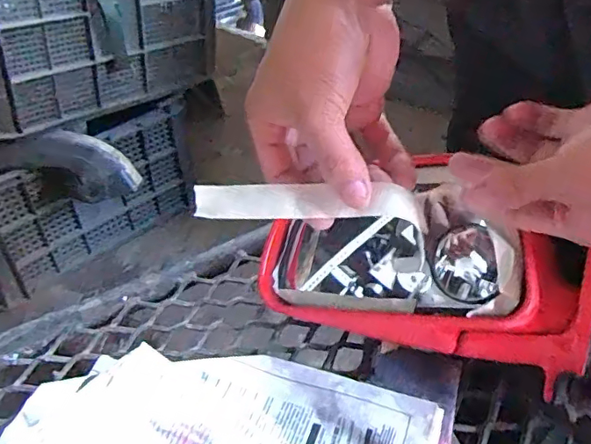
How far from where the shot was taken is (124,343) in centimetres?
43.1

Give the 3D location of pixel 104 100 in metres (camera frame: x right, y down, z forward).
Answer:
(-0.373, -0.238, 1.059)

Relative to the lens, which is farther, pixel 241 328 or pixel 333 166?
pixel 241 328

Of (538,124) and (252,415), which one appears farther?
(252,415)

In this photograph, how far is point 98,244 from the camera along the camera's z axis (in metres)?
1.245

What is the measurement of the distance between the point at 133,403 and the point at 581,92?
35.2 centimetres

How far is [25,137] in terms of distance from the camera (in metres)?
0.975

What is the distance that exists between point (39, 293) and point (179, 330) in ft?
2.860

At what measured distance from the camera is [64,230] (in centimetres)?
116.1

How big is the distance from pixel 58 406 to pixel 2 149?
29.27 inches

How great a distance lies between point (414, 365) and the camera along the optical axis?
384mm

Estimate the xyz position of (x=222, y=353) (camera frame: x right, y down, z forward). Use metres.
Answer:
(-0.056, 0.100, 0.418)

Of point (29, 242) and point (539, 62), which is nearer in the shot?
point (539, 62)

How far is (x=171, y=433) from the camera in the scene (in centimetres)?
36.3

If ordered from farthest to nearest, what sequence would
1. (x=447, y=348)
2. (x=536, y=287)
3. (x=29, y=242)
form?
1. (x=29, y=242)
2. (x=447, y=348)
3. (x=536, y=287)

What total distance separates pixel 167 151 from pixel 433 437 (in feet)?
3.366

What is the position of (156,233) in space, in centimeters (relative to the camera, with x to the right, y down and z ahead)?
(-34.8, 2.8, 136.8)

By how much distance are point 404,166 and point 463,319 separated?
123 millimetres

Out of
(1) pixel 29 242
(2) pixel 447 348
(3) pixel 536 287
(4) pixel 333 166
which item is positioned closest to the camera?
(4) pixel 333 166

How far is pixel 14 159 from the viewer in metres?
0.993

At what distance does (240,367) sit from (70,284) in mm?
937

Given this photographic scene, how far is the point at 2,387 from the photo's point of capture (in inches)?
16.12

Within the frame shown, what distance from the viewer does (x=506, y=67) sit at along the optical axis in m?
0.362
